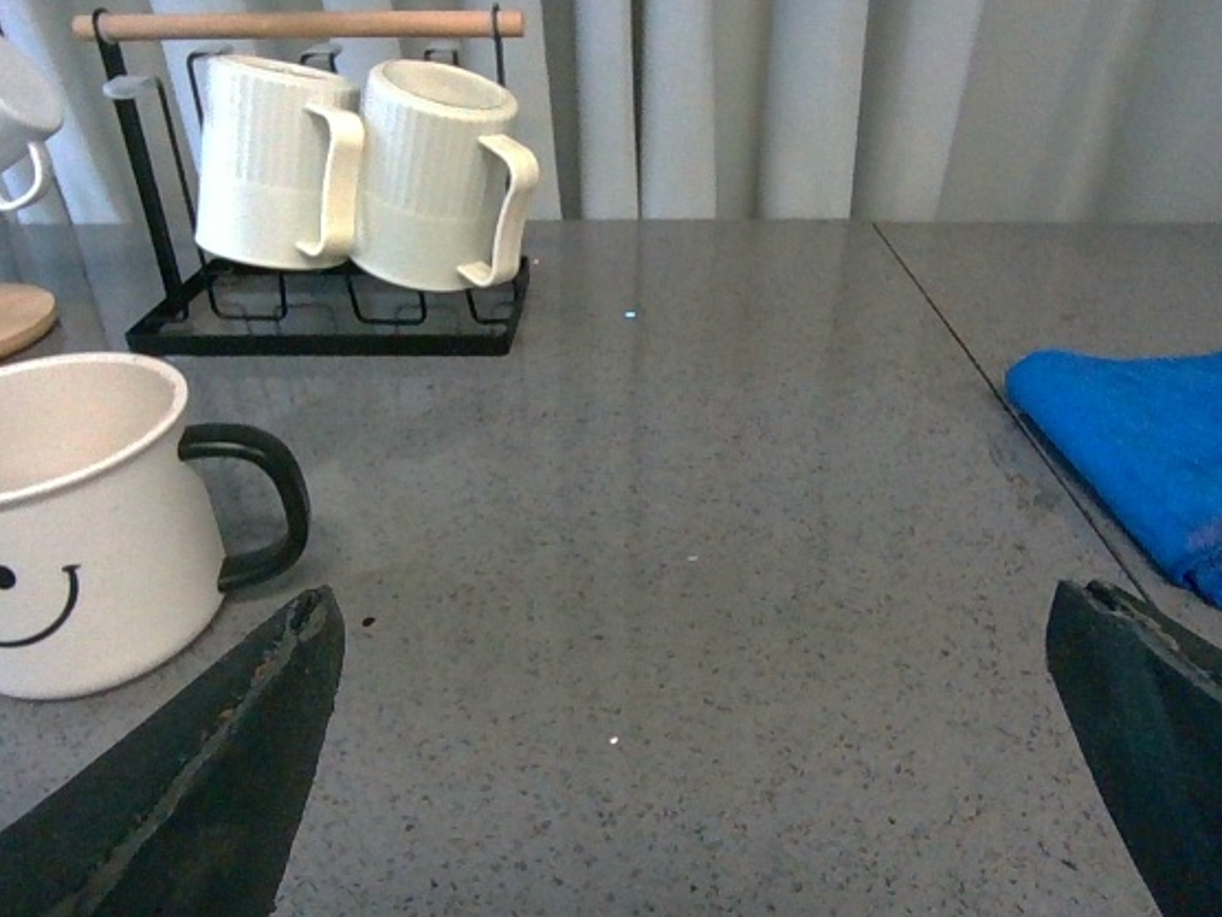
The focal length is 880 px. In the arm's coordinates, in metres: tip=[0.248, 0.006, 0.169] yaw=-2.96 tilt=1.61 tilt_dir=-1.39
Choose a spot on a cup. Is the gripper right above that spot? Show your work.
Cup: at (47, 517)
Going straight down, the gripper lands: below the image
Offset right in the image: about -0.168 m
Offset up in the image: about 0.126 m
Image right, in the arm's axes = (cos(yaw), sin(yaw)) = (cos(-2.96), sin(-2.96)) = (-0.984, -0.181)
Image up, in the arm's axes = (-sin(yaw), cos(yaw)) = (0.181, -0.984)
Move = offset right * image right + offset up * image up = -0.168 * (-0.984, -0.181) + 0.126 * (0.181, -0.984) = (0.188, -0.094) m
New position = tip + move = (0.248, 0.006) + (0.188, -0.094) = (0.436, -0.088) m
Length of the move = sqrt(0.188^2 + (-0.094)^2) = 0.210 m
Lined up (within 0.02 m)? 0.210 >= 0.02, so no
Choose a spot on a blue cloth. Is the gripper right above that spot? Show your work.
Blue cloth: at (1190, 451)
Going straight down, the gripper lands: below the image
Offset right in the image: about 0.244 m
Offset up in the image: about 0.248 m
Image right, in the arm's axes = (cos(yaw), sin(yaw)) = (cos(-2.96), sin(-2.96)) = (-0.984, -0.181)
Image up, in the arm's axes = (-sin(yaw), cos(yaw)) = (0.181, -0.984)
Move = offset right * image right + offset up * image up = 0.244 * (-0.984, -0.181) + 0.248 * (0.181, -0.984) = (-0.195, -0.288) m
New position = tip + move = (0.248, 0.006) + (-0.195, -0.288) = (0.053, -0.282) m
Length of the move = sqrt((-0.195)^2 + (-0.288)^2) = 0.348 m
Lined up (within 0.02 m)? 0.348 >= 0.02, so no
